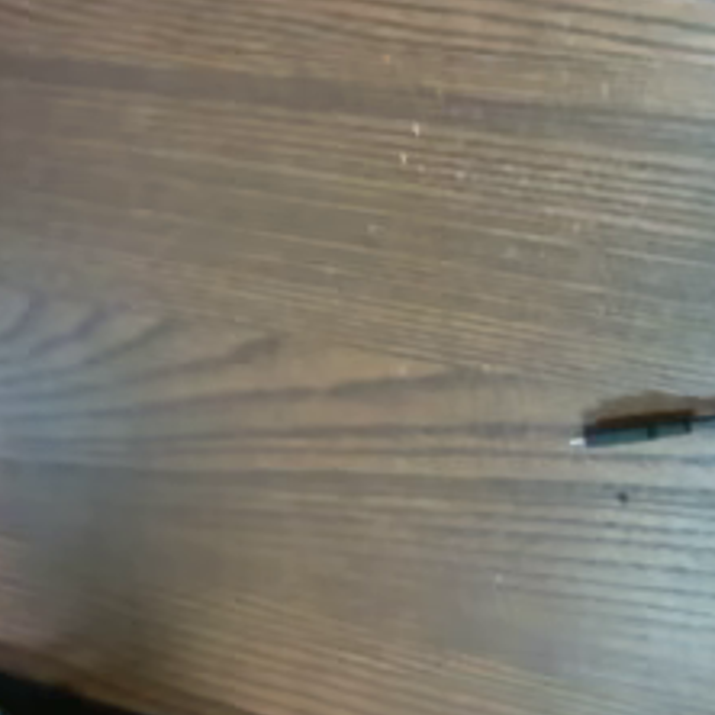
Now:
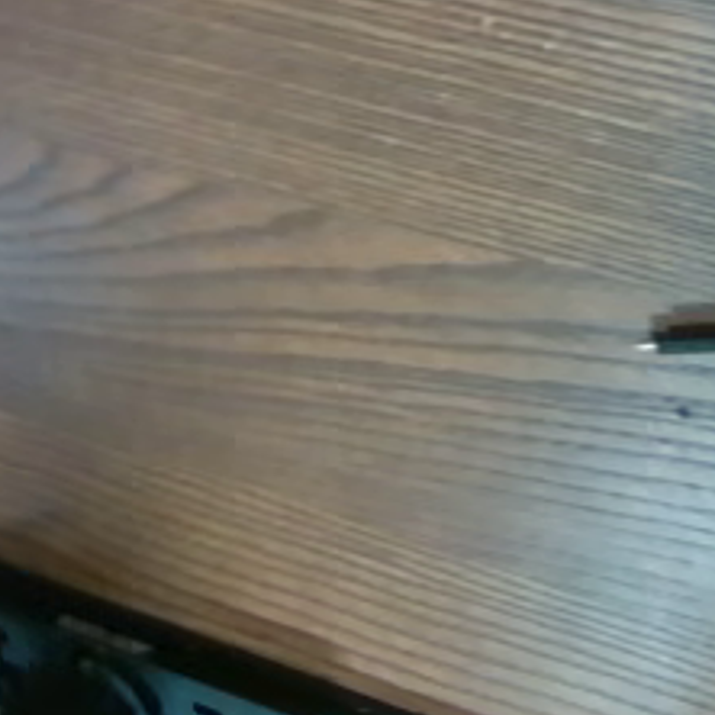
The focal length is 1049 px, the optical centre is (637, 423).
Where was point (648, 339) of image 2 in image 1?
[580, 434]
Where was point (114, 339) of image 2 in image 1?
[106, 467]
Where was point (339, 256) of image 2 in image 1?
[298, 377]
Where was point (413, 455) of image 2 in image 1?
[384, 555]
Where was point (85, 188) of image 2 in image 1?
[68, 333]
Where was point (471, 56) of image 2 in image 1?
[393, 189]
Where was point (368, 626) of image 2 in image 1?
out of view
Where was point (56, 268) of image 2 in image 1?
[49, 407]
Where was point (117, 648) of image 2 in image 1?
out of view
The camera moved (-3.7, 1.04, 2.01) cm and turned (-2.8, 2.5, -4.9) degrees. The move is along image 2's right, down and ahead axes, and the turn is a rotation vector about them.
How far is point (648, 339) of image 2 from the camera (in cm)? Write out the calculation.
In image 1: (580, 434)
Lens distortion: small
With the camera's turn undone = (580, 434) rotated by (2.8, -2.5, 4.9) degrees = (535, 376)
Disparity in x = 535 − 648 = -113 px
Pixels from centre = 535 − 637 = -102 px
Depth = (focal length × move right − pixels from centre × move ahead) / disparity = (1049 × (-3.7) − (-102) × 2.01) / (-113) = (-3881.3 − (-205.02)) / (-113) = -3676.28 / (-113) = 32.5 cm
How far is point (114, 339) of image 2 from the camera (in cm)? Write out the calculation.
In image 1: (106, 467)
Lens distortion: small
With the camera's turn undone = (106, 467) rotated by (2.8, -2.5, 4.9) degrees = (47, 368)
Disparity in x = 47 − 114 = -67 px
Pixels from centre = 47 − 637 = -590 px
Depth = (focal length × move right − pixels from centre × move ahead) / disparity = (1049 × (-3.7) − (-590) × 2.01) / (-67) = (-3881.3 − (-1185.9)) / (-67) = -2695.4 / (-67) = 40.2 cm
